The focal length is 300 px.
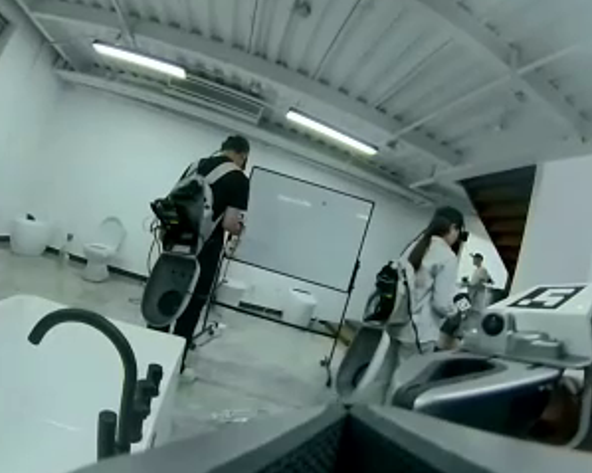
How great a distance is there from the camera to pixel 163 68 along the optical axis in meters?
2.904

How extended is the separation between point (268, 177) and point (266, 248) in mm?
623

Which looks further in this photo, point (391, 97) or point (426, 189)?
point (426, 189)

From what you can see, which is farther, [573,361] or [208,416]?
[208,416]

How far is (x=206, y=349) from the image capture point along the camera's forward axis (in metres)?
2.417

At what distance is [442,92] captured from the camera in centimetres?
235.3

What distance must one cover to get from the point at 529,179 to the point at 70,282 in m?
5.093

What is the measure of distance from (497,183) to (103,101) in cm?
529.0

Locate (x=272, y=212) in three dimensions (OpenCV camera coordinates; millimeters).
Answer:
(-208, -207, 2612)

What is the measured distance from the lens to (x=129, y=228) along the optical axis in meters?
3.879

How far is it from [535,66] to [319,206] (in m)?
1.936

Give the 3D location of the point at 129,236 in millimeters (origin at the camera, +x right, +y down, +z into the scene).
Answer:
(-2247, -20, 3884)

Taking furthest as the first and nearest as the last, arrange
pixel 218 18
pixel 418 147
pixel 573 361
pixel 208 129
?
pixel 208 129 > pixel 418 147 > pixel 218 18 > pixel 573 361

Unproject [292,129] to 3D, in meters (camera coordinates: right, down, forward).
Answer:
(-0.080, -1.556, 4.268)

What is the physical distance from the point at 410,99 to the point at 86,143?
4131 millimetres

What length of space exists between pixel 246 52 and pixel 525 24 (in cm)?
242.9

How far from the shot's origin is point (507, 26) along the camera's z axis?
1.390 metres

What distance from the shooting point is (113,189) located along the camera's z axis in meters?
3.829

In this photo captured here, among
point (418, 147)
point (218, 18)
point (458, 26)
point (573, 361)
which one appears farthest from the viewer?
point (418, 147)

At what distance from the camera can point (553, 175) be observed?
213.8 cm

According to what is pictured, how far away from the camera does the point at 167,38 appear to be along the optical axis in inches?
102.97

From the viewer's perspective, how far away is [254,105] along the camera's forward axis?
11.861ft

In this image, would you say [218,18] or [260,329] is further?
[260,329]
